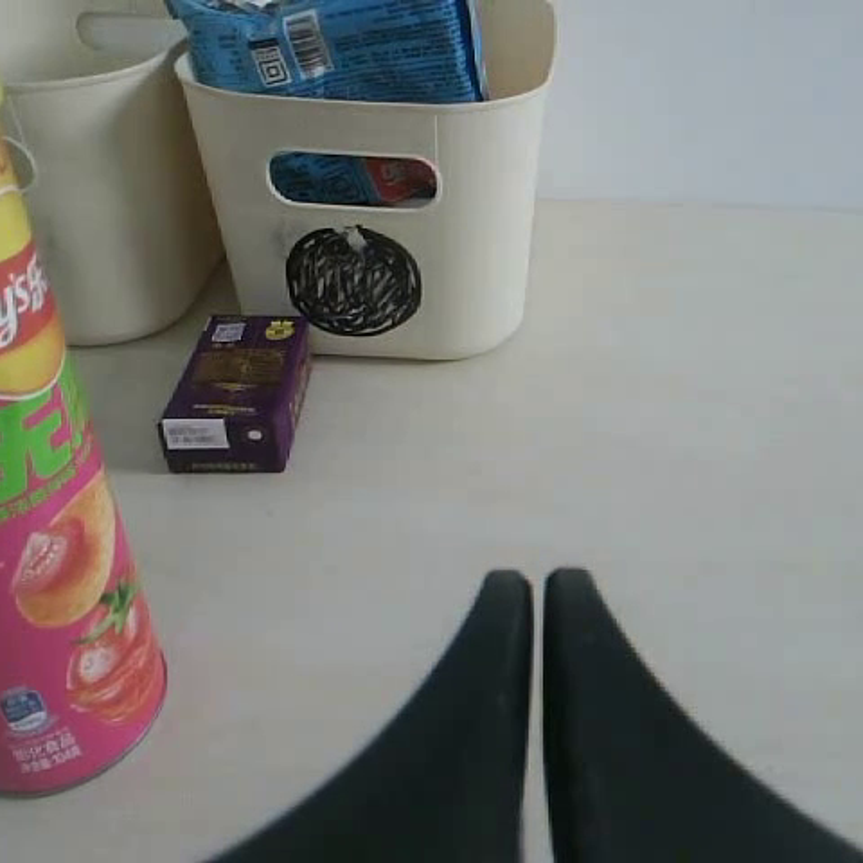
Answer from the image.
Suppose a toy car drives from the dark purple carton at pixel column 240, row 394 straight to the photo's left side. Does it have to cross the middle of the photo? no
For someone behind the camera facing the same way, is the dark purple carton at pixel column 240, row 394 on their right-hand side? no
